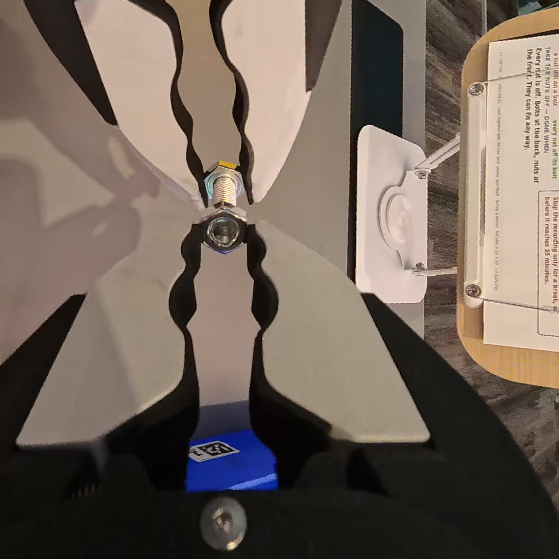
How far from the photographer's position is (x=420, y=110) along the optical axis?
23.65 inches

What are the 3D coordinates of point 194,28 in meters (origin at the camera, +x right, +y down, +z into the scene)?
(-0.078, -0.226, 0.328)

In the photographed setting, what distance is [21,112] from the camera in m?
0.237

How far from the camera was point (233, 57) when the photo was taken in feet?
0.394

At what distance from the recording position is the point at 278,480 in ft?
0.951

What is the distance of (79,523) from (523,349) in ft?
1.330

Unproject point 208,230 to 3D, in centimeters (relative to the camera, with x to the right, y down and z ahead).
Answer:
(-2.6, -1.8, 13.5)

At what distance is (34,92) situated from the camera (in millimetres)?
241

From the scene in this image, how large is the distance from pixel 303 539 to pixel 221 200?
0.116 metres

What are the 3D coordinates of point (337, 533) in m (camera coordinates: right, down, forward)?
(0.007, 0.032, 0.053)

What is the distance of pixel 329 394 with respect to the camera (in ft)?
0.247

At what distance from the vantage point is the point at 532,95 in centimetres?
37.8

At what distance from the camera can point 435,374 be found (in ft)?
0.269

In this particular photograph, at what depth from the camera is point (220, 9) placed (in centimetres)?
11.0
